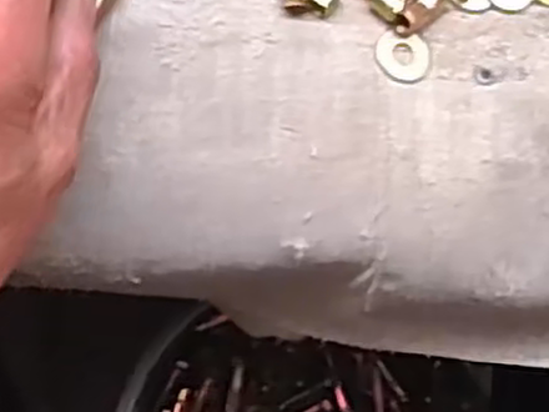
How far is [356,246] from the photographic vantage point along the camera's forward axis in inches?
12.88

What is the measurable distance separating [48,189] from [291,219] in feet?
0.320

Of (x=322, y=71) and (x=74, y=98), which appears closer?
(x=74, y=98)

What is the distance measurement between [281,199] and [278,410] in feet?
0.949

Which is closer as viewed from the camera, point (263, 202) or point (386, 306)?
point (263, 202)

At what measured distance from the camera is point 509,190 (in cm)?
32.3

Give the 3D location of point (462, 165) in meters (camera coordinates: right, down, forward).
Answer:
(0.069, -0.015, 0.325)

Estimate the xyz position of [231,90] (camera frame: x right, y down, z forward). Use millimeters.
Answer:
(-16, -42, 324)

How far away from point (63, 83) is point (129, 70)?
0.064 meters

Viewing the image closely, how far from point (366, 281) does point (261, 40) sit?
0.099 m

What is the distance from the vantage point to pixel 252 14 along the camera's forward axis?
1.085ft

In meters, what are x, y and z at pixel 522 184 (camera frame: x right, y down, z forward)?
(0.092, -0.008, 0.324)

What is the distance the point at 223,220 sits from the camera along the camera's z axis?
32.5 cm

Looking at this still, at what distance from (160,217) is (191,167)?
0.071ft

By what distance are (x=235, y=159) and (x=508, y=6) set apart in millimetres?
122

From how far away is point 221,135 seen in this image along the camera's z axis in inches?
12.63

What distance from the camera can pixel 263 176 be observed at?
32.2 centimetres

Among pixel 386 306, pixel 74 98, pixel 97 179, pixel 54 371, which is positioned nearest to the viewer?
pixel 74 98

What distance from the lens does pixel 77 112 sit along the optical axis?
270 mm

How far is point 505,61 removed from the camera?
1.097 ft

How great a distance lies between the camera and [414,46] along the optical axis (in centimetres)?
33.4

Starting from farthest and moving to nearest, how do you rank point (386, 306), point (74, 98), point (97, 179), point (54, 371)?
point (54, 371) > point (386, 306) > point (97, 179) > point (74, 98)

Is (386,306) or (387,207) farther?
(386,306)
